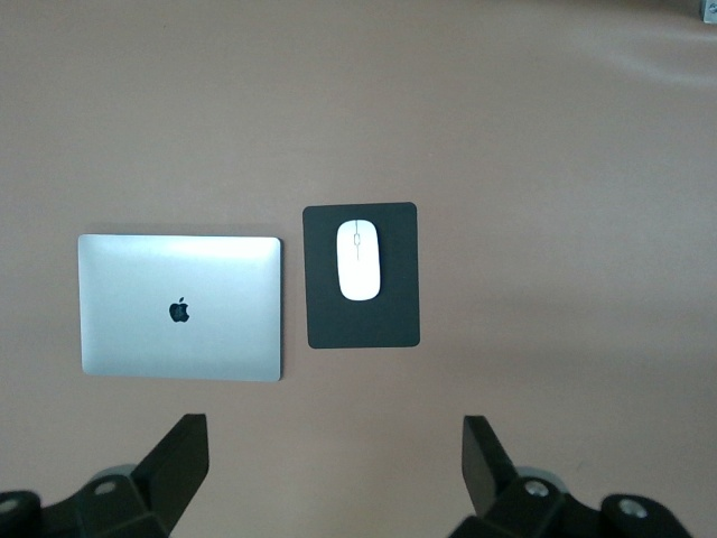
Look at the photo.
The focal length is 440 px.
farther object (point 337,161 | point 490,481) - point 337,161
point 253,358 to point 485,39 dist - 559 millimeters
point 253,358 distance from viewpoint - 639 millimeters
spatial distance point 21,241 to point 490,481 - 768 millimeters
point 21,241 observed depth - 647 millimeters
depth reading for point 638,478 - 632 millimeters
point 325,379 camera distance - 642 millimeters
